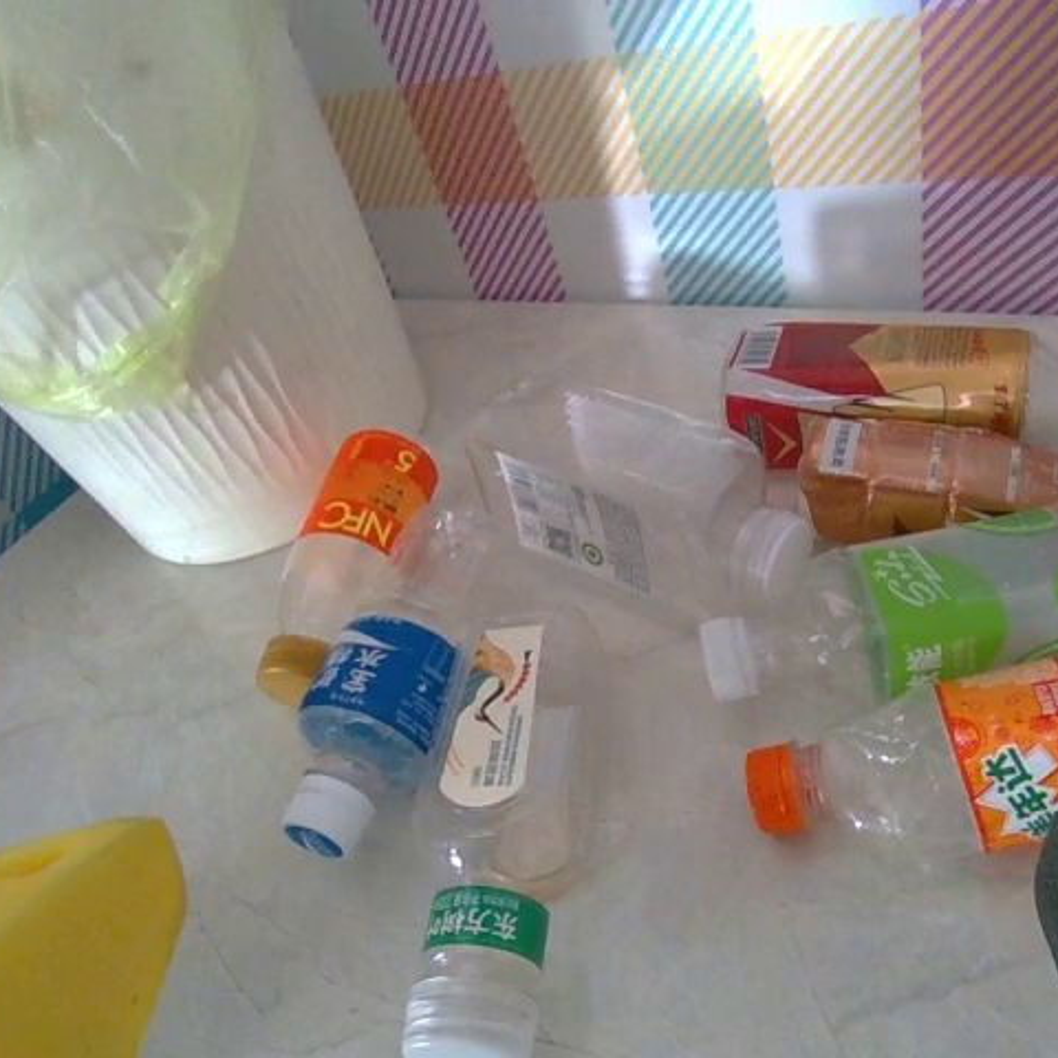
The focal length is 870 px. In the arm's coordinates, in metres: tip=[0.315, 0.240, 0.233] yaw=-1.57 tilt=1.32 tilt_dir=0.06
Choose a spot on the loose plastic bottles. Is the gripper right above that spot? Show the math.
Loose plastic bottles: at (785, 554)
Where the gripper would land: below the picture
Error right in the picture: about 0.035 m
Error up in the picture: about 0.207 m
Picture right, in the arm's axes = (cos(yaw), sin(yaw)) = (cos(-1.57), sin(-1.57)) = (0.001, -1.000)
Picture up, in the arm's axes = (-sin(yaw), cos(yaw)) = (1.000, 0.001)
Move = error right * picture right + error up * picture up = 0.035 * (0.001, -1.000) + 0.207 * (1.000, 0.001) = (0.207, -0.035) m
Target = tip + move = (0.315, 0.240) + (0.207, -0.035) = (0.522, 0.205) m
Length of the move = sqrt(0.207^2 + (-0.035)^2) = 0.210 m
Lined up (within 0.02 m)? 0.210 >= 0.02, so no
